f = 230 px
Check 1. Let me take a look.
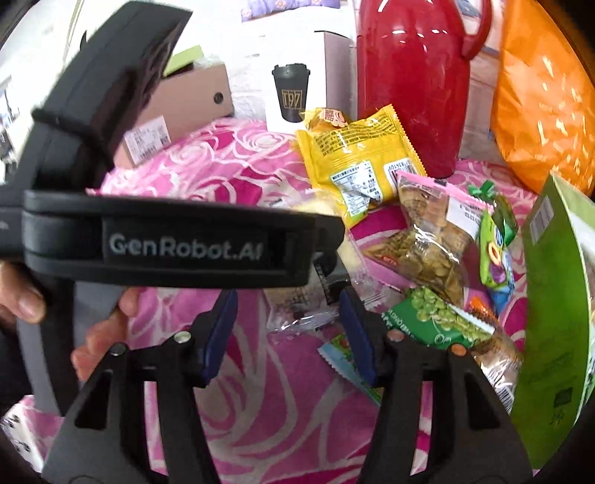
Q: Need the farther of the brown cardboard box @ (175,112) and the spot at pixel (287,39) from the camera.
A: the brown cardboard box @ (175,112)
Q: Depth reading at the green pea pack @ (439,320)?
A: approximately 3.1 inches
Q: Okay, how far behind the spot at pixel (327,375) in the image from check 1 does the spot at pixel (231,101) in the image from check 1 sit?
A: approximately 12.8 inches
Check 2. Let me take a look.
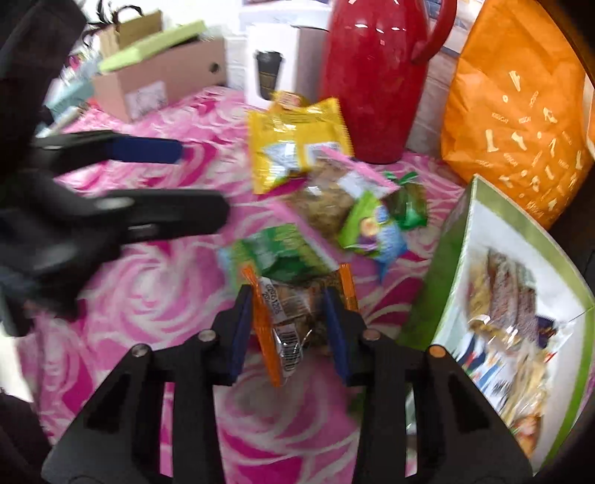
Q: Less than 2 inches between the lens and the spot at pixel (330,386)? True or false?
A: false
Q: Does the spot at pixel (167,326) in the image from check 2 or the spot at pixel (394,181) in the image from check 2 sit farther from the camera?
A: the spot at pixel (394,181) in the image from check 2
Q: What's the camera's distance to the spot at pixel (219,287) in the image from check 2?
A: approximately 6.3 inches
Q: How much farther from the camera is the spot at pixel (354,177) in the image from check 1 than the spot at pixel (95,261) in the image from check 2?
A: 4.1 inches
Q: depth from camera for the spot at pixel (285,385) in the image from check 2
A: approximately 4.9 inches
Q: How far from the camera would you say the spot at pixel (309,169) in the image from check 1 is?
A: approximately 6.5 inches
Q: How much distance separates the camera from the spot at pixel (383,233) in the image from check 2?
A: approximately 6.1 inches
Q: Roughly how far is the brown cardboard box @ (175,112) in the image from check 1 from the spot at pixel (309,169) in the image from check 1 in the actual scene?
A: approximately 12.2 inches
